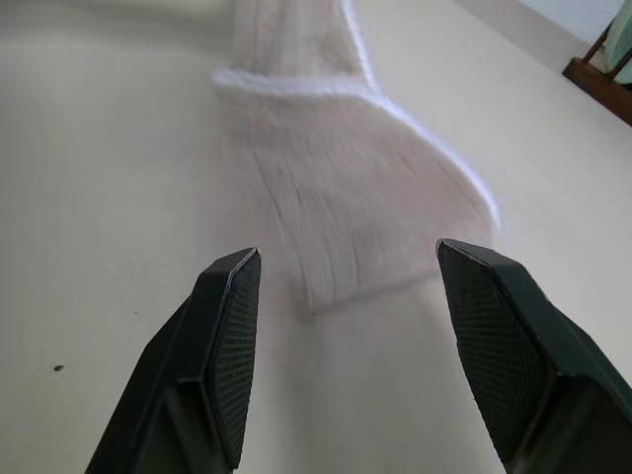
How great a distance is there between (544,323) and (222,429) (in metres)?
0.06

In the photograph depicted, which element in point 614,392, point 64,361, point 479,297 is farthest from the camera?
point 64,361

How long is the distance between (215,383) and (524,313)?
5.1 cm

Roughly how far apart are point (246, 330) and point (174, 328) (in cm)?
1.8

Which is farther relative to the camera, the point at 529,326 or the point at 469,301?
the point at 469,301

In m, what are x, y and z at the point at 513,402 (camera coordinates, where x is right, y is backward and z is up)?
(0.034, -0.065, -0.028)

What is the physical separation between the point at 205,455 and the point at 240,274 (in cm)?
3.3

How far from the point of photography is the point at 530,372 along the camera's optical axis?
0.06 m

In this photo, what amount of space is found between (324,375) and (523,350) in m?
0.09

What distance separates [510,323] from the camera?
0.07m

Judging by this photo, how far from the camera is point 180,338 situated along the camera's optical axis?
6.4 cm

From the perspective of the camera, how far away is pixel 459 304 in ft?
0.29

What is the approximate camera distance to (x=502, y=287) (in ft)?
0.23

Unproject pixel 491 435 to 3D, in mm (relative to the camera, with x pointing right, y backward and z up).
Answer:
(34, -73, -38)

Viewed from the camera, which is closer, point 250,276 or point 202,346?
point 202,346

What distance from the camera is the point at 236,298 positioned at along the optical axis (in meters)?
0.07

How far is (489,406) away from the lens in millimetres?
74

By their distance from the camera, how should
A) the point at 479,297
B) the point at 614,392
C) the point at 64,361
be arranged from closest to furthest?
the point at 614,392 → the point at 479,297 → the point at 64,361

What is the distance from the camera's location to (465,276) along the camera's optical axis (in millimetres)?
85

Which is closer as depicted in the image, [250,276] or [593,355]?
[593,355]

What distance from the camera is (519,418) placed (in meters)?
0.06

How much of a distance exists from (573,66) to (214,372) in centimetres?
55.3

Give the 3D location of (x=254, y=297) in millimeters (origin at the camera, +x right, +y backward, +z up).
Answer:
(-13, -89, -14)
